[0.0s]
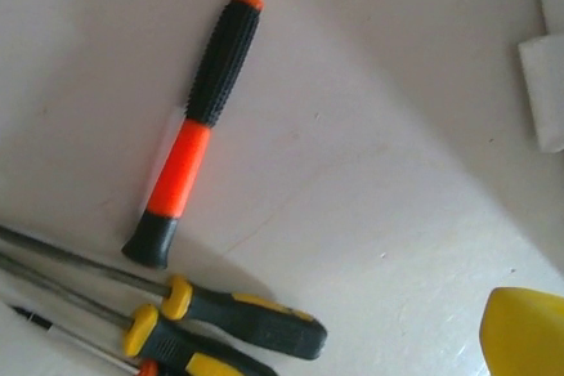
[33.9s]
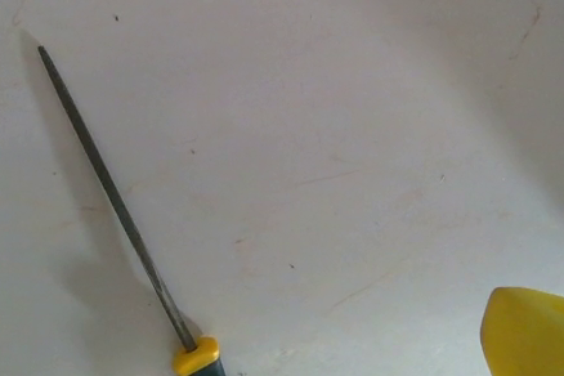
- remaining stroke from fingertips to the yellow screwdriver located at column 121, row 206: 0.07 meters.
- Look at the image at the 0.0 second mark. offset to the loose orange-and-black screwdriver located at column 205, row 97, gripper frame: Left: 0.01 meters, then up: 0.01 meters, then forward: 0.08 meters.
